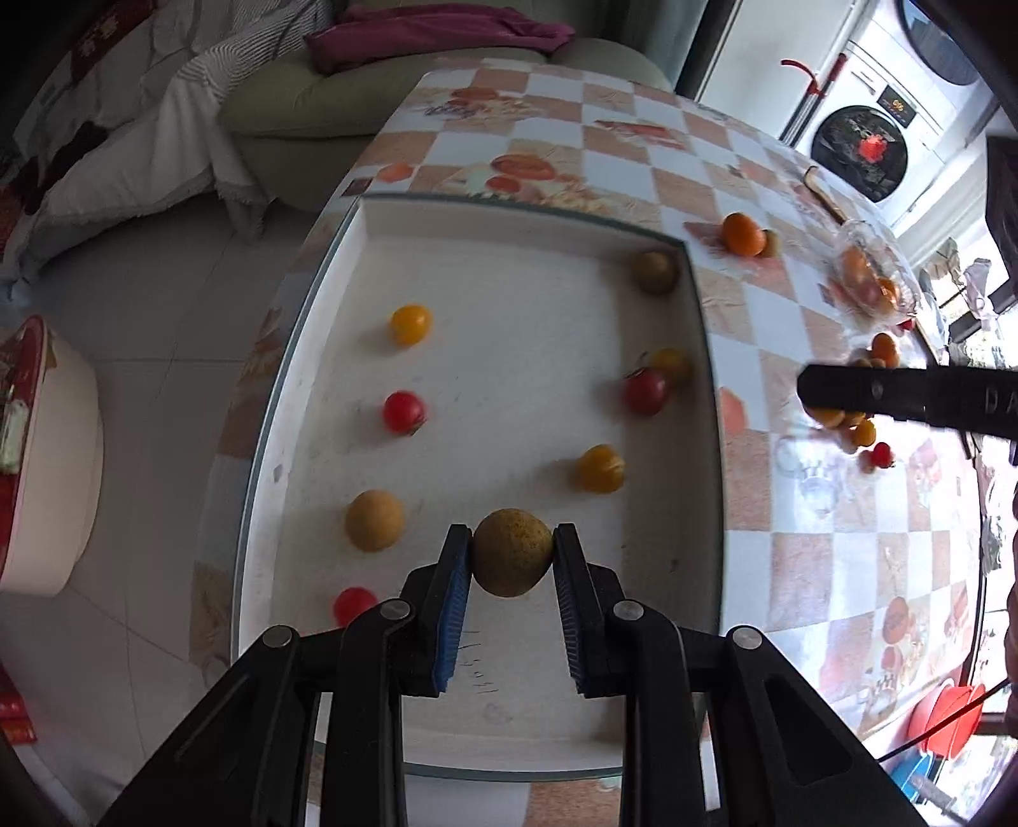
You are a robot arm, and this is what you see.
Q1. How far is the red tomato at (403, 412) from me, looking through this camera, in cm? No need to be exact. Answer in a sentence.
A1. Along the camera's viewing axis, the red tomato at (403, 412) is 17 centimetres out.

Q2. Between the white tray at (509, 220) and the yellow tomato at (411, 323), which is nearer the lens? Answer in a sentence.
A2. Weighing the yellow tomato at (411, 323) against the white tray at (509, 220) for camera distance, the nearer is the yellow tomato.

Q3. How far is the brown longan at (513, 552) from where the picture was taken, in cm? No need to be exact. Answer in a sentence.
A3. The brown longan at (513, 552) is at a depth of 11 centimetres.

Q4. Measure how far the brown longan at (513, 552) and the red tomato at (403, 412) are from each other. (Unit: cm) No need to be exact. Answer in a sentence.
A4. The Euclidean distance from the brown longan at (513, 552) to the red tomato at (403, 412) measures 9 centimetres.

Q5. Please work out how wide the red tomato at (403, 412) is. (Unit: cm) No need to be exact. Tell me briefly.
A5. The width of the red tomato at (403, 412) is 2 centimetres.

